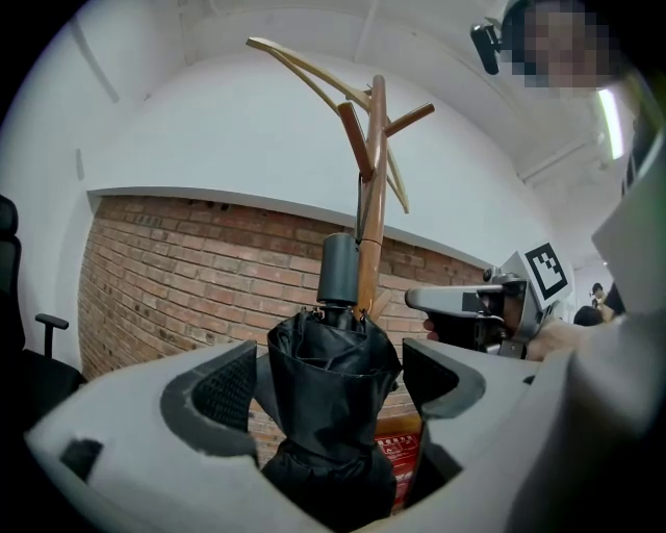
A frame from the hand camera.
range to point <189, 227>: 52 centimetres
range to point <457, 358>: 6 centimetres
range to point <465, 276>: 73 centimetres
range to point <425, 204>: 56 centimetres
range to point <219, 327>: 49 centimetres
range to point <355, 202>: 51 centimetres
